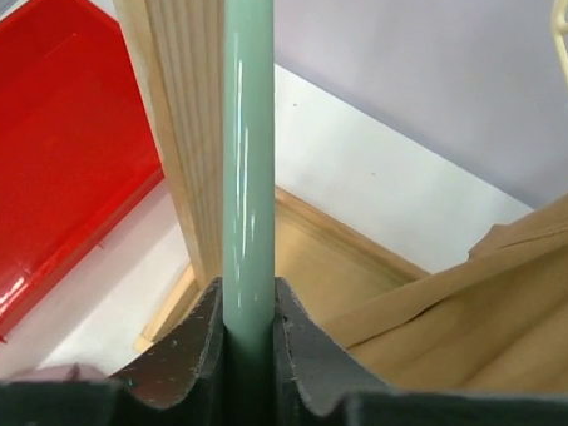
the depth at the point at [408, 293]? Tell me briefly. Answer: Maybe 31.5 cm.
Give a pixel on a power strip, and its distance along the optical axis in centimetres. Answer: I can't find the power strip in this picture.
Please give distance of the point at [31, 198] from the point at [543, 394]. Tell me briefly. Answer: Estimated: 57.5 cm.
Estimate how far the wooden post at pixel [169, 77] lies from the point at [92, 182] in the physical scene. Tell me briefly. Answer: ~45.8 cm
